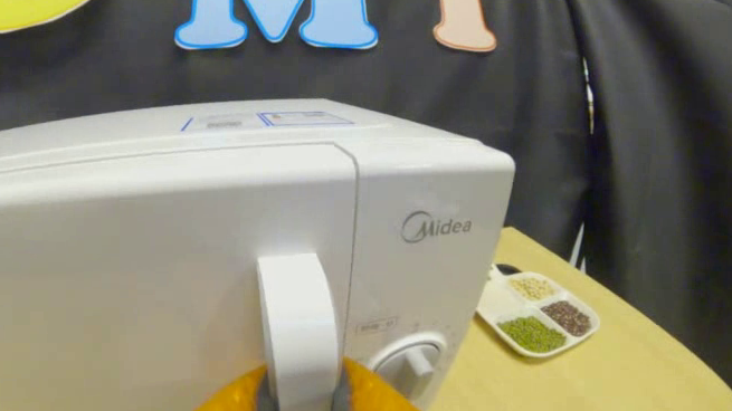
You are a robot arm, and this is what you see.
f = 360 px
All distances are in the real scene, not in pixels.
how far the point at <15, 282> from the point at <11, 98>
55.4 centimetres.
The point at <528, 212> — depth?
85.2 centimetres.
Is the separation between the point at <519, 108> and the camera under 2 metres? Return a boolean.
True
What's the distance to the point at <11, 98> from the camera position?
33.4 centimetres.
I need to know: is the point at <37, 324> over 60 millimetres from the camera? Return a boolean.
True
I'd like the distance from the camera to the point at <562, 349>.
34.4 centimetres.
